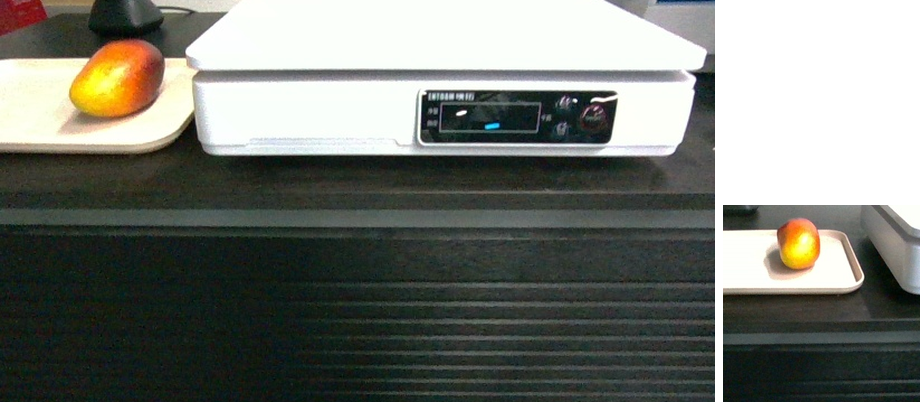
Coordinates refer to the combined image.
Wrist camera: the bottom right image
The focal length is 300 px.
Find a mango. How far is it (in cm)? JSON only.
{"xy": [799, 242], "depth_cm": 39.3}
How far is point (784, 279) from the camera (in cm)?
39.7
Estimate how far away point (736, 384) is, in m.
0.345
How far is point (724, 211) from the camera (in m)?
0.681
